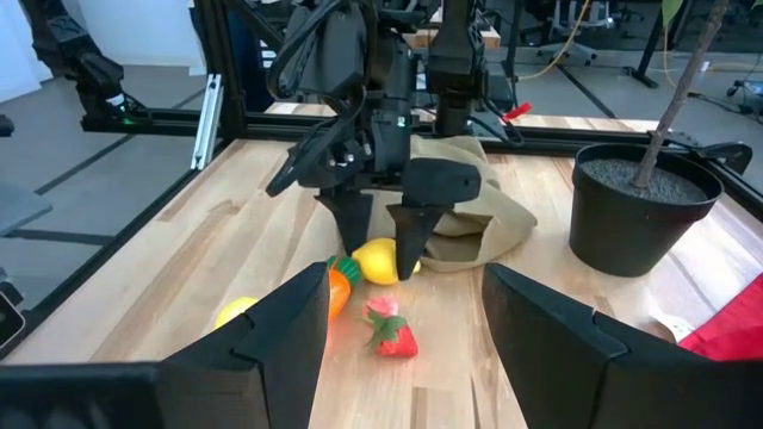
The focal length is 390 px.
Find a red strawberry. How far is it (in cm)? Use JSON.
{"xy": [394, 340], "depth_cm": 28.7}
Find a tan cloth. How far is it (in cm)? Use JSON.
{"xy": [489, 224], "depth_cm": 36.6}
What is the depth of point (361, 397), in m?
0.277
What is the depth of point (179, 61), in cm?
389.5
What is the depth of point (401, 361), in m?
0.302
